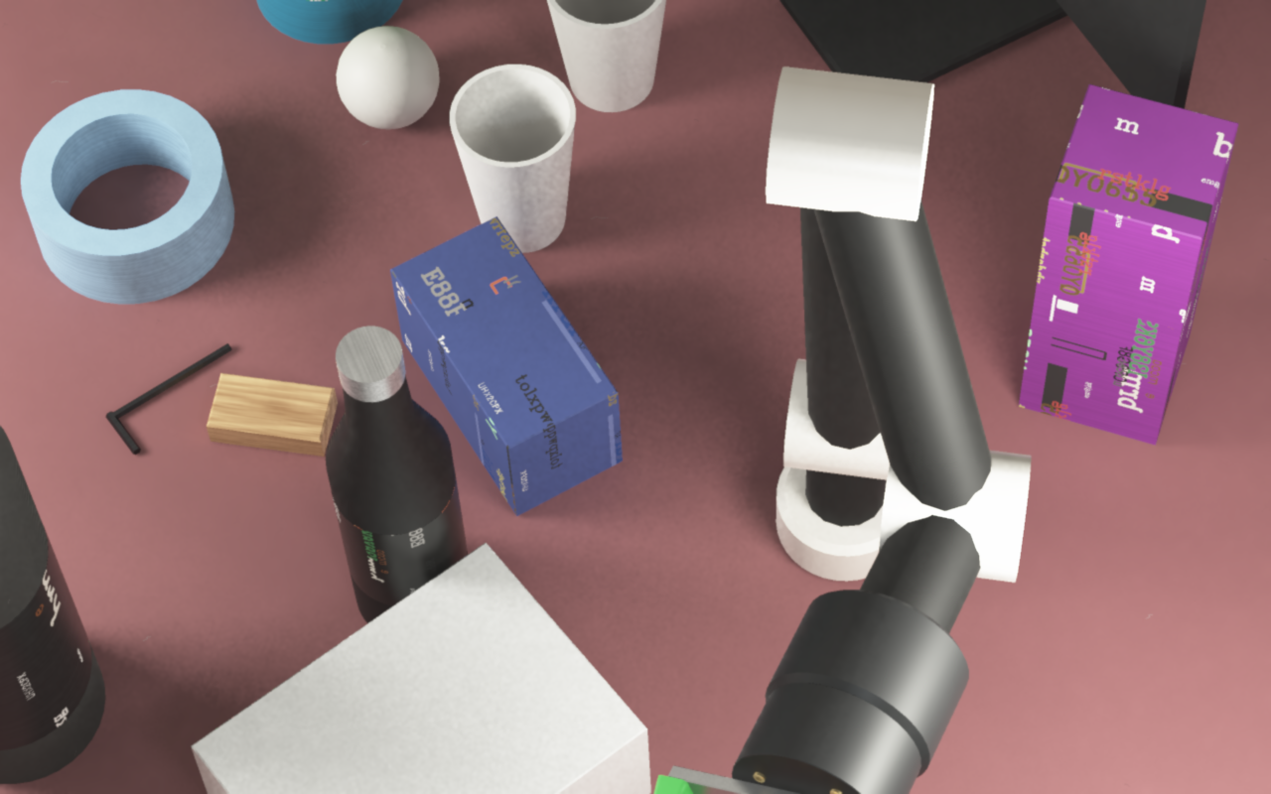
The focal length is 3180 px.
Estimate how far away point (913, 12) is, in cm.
179.6
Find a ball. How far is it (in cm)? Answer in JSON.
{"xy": [387, 77], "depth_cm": 173.2}
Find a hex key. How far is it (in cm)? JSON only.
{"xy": [155, 392], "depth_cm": 168.9}
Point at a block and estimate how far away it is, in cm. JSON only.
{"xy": [272, 414], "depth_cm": 166.5}
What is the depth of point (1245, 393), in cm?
167.5
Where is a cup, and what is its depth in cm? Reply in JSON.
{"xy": [511, 132], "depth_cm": 171.7}
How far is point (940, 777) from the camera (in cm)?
156.8
